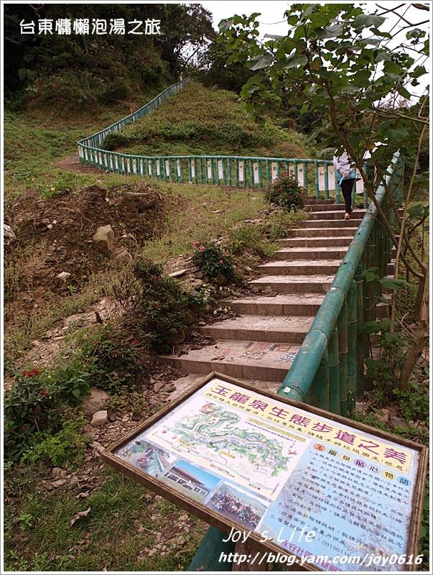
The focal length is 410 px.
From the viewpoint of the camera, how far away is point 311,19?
1.83 m

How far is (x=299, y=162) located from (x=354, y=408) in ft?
22.9

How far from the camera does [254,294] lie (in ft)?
16.6

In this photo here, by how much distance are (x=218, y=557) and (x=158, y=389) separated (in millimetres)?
2576

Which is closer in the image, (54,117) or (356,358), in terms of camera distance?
(356,358)

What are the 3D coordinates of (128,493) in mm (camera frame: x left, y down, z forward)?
(539, 1266, 2512)

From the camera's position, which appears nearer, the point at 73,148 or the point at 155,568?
the point at 155,568

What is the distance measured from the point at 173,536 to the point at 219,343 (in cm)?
222

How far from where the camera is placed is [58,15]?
806 inches

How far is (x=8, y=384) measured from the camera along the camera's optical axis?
351 centimetres

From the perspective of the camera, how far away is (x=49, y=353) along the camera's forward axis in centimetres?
392

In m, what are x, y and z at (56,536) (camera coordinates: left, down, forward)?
(0.88, 1.37, 2.25)

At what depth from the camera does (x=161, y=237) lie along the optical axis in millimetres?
7023

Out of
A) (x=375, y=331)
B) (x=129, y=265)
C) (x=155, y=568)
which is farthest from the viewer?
(x=129, y=265)

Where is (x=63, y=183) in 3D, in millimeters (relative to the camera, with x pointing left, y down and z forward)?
(2830, -1920, 7551)

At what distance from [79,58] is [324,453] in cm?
2777

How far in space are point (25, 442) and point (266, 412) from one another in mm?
2284

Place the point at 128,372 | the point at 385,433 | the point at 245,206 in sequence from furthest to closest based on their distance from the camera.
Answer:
the point at 245,206
the point at 128,372
the point at 385,433

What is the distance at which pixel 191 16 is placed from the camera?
28141 millimetres

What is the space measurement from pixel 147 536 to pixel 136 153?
16.1m

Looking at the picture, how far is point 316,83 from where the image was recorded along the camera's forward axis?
7.41 ft

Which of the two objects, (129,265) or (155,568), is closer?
(155,568)

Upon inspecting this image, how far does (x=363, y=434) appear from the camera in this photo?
1.22 m
